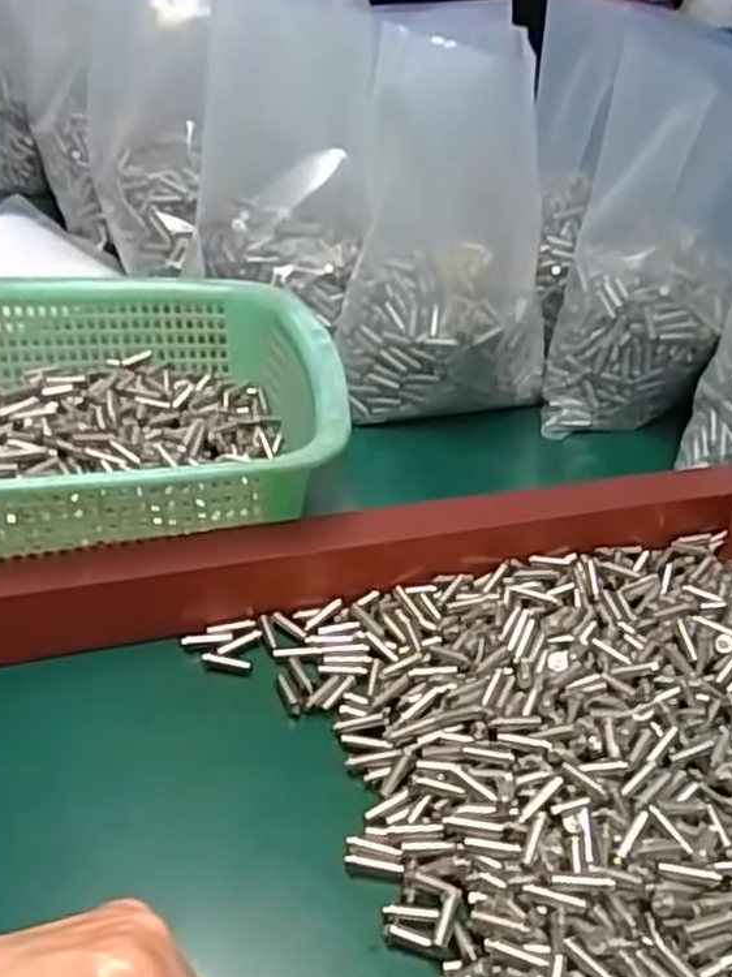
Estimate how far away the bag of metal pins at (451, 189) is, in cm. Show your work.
Edges: (433, 7), (441, 416)
Physical span ~ 25.7 cm
Span in pixels = sqrt((441 - 433)**2 + (416 - 7)**2) = 409 px
Focal length ~ 850 px
Depth = focal length * physical span / span in pixels = 850 * 25.7 / 409 = 53.4 cm
